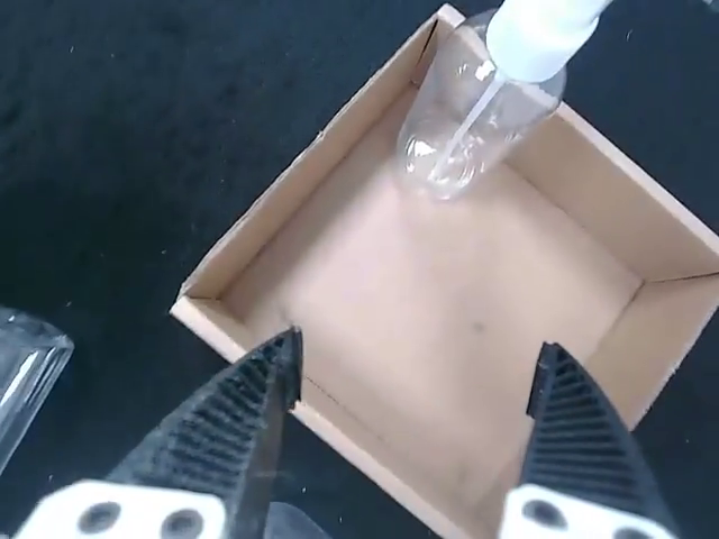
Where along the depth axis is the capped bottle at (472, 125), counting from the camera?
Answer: 6.5 inches
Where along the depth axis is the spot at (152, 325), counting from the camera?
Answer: 9.0 inches
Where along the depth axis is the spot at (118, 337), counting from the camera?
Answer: 8.9 inches
